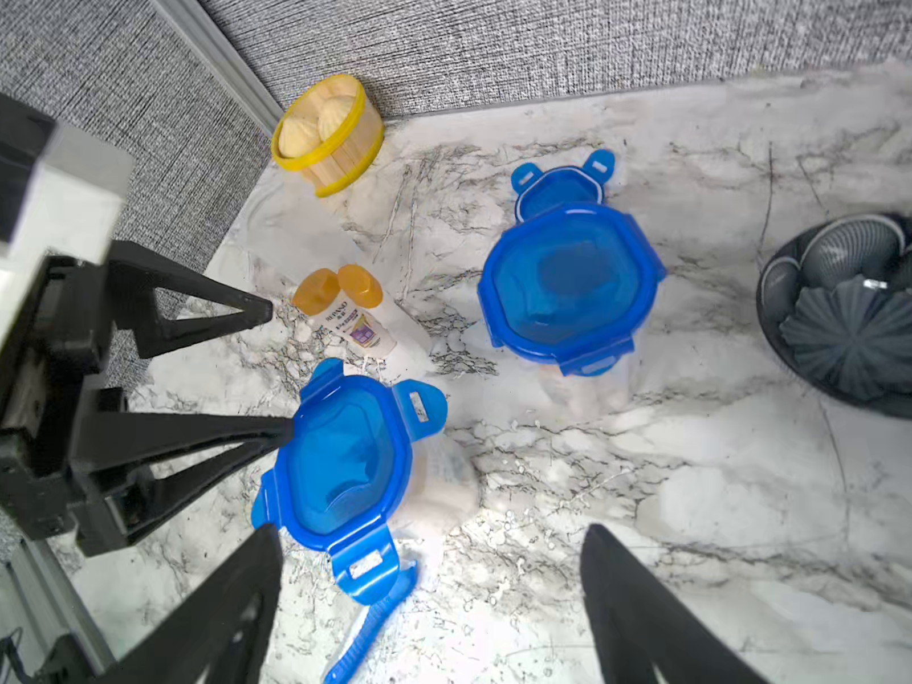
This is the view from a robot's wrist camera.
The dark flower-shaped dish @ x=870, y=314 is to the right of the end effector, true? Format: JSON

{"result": true}

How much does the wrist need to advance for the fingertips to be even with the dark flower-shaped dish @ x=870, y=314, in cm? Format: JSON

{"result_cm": 15.8}

